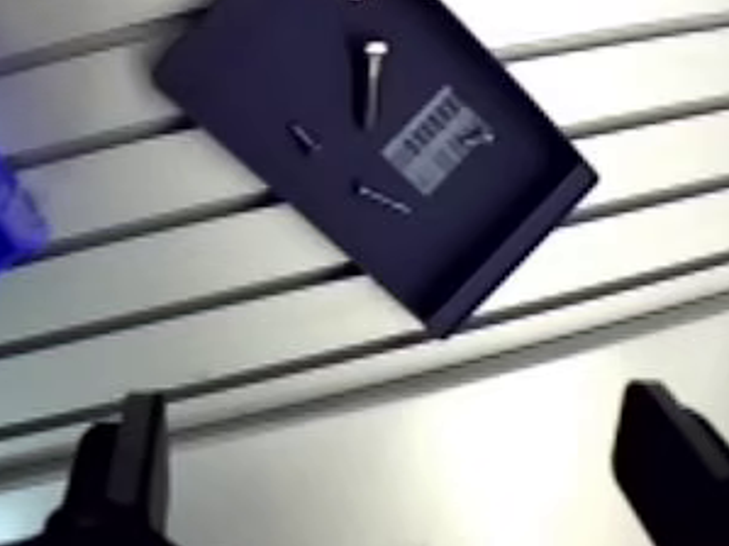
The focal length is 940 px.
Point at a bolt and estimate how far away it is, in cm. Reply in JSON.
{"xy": [374, 74], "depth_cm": 45.2}
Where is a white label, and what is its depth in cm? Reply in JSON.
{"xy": [432, 140], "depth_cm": 47.9}
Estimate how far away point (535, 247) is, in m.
0.48
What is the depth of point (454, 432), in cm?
54.4
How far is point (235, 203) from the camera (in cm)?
49.9
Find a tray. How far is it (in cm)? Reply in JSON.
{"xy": [483, 237], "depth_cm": 50.1}
